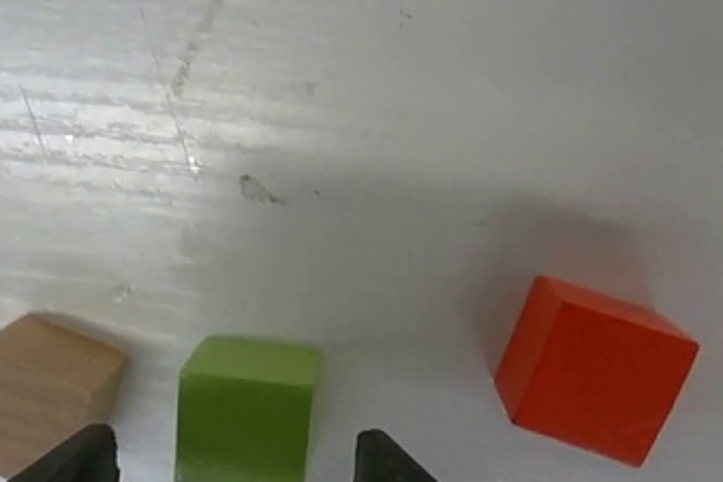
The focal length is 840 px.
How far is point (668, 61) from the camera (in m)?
0.15
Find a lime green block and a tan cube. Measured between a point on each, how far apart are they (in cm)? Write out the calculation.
Lime green block: at (249, 388), depth ≈ 15.3 cm
Tan cube: at (43, 382), depth ≈ 15.9 cm
Offset in the image plane ≈ 3.9 cm
Depth offset = 15.9 - 15.3 = 0.6 cm
Distance = sqrt(offset in the image plane^2 + depth offset^2) = sqrt(3.9^2 + 0.6^2) = 3.9 cm
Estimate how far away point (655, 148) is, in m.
0.16
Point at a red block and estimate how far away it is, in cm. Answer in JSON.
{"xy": [595, 367], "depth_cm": 14.5}
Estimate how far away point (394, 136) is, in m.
0.16
